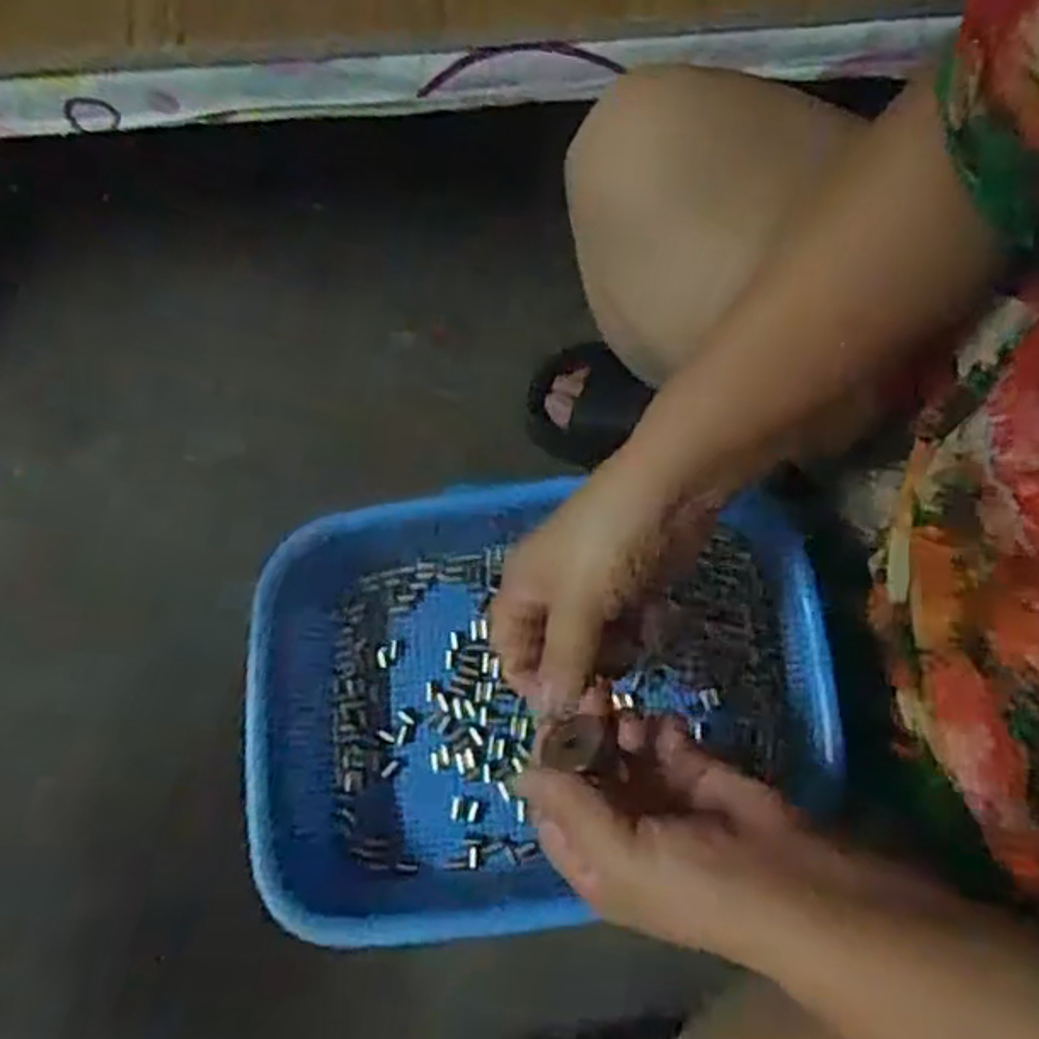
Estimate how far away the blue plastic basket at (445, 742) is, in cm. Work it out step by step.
Opposite edges: (241, 727), (844, 727)
Real size: about 31.9 cm
Size in the image = 844 - 241 = 603 px
Focal length: about 970 px
Distance = focal length * real size / size in the image = 970 * 31.9 / 603 = 51.3 cm
